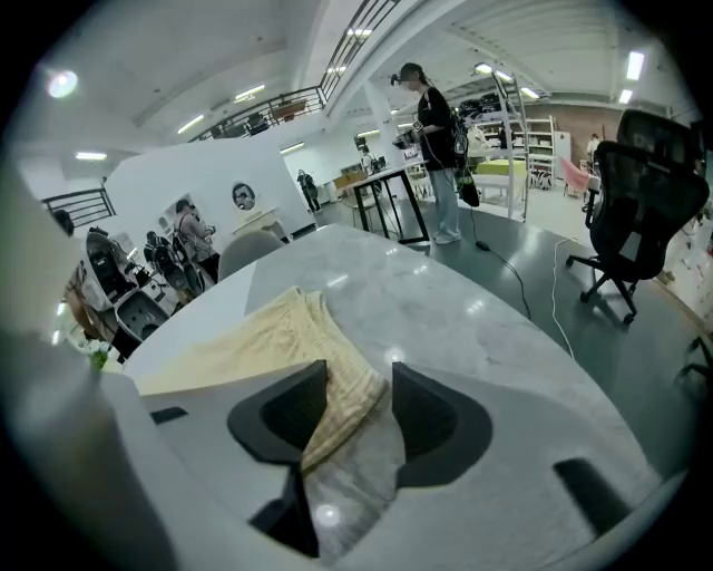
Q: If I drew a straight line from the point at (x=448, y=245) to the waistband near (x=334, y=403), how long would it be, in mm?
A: Around 1702mm, point to point.
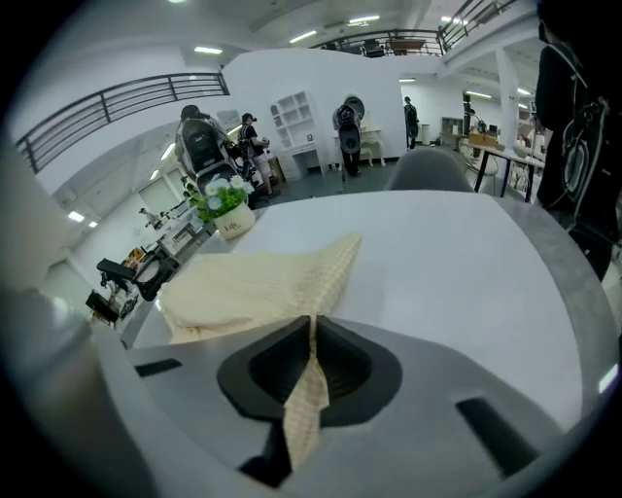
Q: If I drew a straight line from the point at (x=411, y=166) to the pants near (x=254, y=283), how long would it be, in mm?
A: Around 683mm, point to point.
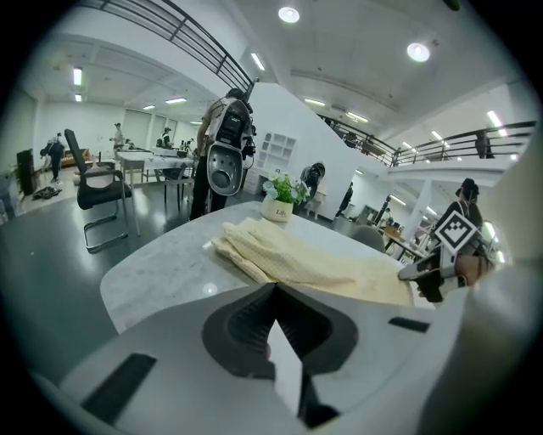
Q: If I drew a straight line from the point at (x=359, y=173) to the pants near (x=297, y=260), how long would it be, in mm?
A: Around 5708mm, point to point.
